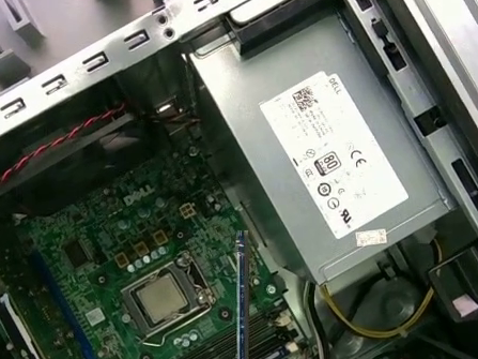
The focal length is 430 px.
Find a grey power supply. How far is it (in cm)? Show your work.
Position in the image: (306, 147)
Endpoints: (263, 51), (375, 253)
Apparent span = sqrt((375 - 263)^2 + (253 - 51)^2) = 231 px
Physical span: about 11.6 cm
Depth = focal length * physical span / apparent span = 430 * 11.6 / 231 = 21.6 cm
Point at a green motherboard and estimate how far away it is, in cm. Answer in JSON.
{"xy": [125, 255], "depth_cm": 34.5}
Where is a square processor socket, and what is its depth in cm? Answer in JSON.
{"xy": [162, 302], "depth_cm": 34.6}
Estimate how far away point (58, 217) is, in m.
0.35
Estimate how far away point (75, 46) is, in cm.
36.3
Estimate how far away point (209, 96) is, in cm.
22.4
